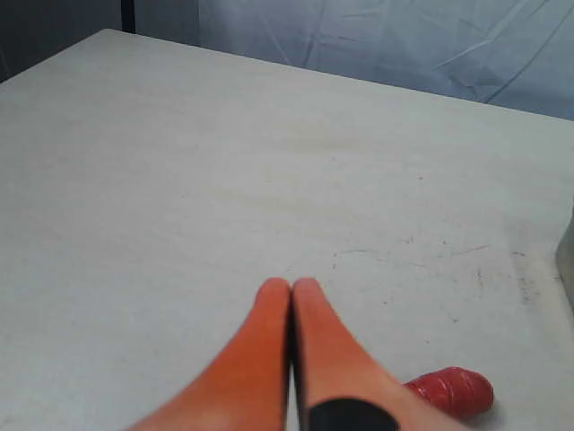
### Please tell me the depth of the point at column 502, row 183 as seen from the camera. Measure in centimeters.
48.1cm

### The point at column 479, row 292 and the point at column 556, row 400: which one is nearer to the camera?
The point at column 556, row 400

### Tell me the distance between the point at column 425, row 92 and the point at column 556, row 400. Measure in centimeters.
47.4cm

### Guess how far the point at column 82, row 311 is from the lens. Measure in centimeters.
29.6cm

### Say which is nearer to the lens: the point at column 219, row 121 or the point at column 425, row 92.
The point at column 219, row 121

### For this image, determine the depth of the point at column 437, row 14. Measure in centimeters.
66.1cm

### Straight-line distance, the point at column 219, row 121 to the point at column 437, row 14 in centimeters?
38.1cm

